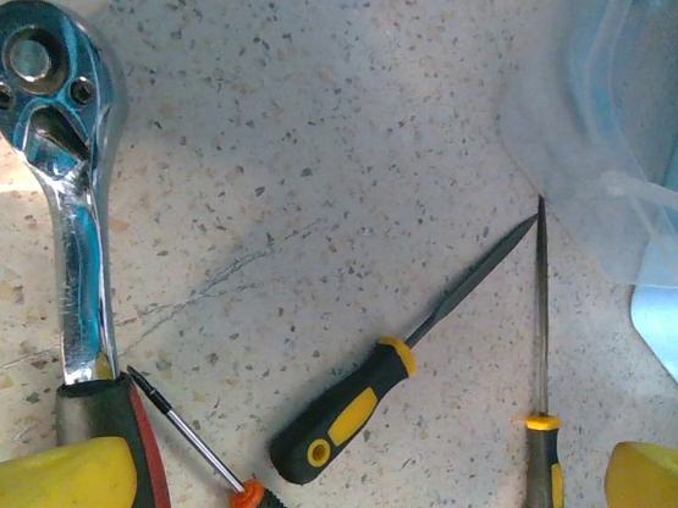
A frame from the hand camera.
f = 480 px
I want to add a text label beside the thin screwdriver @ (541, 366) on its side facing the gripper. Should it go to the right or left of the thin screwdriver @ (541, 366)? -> Left
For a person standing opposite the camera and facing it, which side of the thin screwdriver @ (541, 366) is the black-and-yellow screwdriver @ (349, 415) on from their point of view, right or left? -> Right
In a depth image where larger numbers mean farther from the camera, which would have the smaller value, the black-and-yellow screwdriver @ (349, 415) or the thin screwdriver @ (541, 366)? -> The black-and-yellow screwdriver
